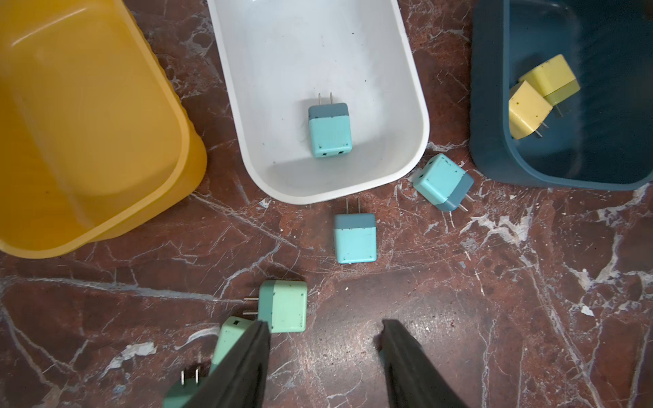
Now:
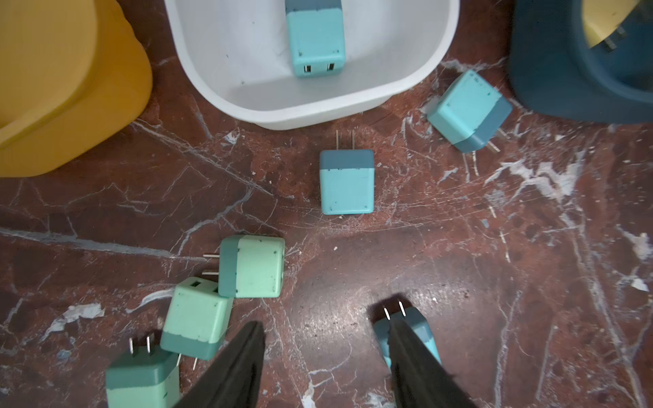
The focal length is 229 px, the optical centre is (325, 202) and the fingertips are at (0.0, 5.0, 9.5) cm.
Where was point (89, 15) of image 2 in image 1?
[185, 136]
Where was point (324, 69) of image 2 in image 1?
[336, 153]
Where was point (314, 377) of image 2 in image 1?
[331, 401]
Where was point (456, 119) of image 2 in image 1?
[434, 189]
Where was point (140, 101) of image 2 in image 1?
[198, 179]
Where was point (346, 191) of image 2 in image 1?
[356, 245]
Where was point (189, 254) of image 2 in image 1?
[229, 297]
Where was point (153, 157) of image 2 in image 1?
[203, 220]
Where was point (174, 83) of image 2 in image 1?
[221, 163]
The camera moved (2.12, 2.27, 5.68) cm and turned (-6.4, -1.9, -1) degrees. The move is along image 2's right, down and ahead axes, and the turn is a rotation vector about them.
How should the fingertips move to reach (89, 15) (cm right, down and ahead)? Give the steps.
In image 1: (185, 136)
Lens distortion: small
Corrected for the turn = (185, 136) rotated by (6.4, 1.9, 1) degrees = (191, 106)
Parallax in x = 191 − 89 = 102 px
Pixels from centre = 191 − 325 = -134 px
Depth = (focal length × move right − pixels from centre × move ahead) / parallax = (229 × 2.12 − (-134) × 5.68) / 102 = (485.48 − (-761.12)) / 102 = 1246.6 / 102 = 12.2 cm
Right of the camera ≈ -12.6 cm
Down from the camera ≈ -9.4 cm
From the fingertips = (right, down, depth) − fingertips = (-12.6, -9.4, 12.2) − (0.0, 5.0, 9.5) = (-12.6, -14.4, 2.7) cm
Between the fingers? no
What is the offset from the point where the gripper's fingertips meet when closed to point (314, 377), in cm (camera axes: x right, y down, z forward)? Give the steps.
In image 1: (331, 401)
Lens distortion: small
Corrected for the turn = (331, 401) rotated by (6.4, 1.9, 1) degrees = (335, 360)
Parallax in x = 335 − 314 = 21 px
Pixels from centre = 335 − 325 = 10 px
Depth = (focal length × move right − pixels from centre × move ahead) / parallax = (229 × 2.12 − 10 × 5.68) / 21 = (485.48 − 56.8) / 21 = 428.68 / 21 = 20.4 cm
Right of the camera ≈ -1.0 cm
Down from the camera ≈ 14.7 cm
From the fingertips = (right, down, depth) − fingertips = (-1.0, 14.7, 20.4) − (0.0, 5.0, 9.5) = (-1.0, 9.7, 10.9) cm
Between the fingers? no
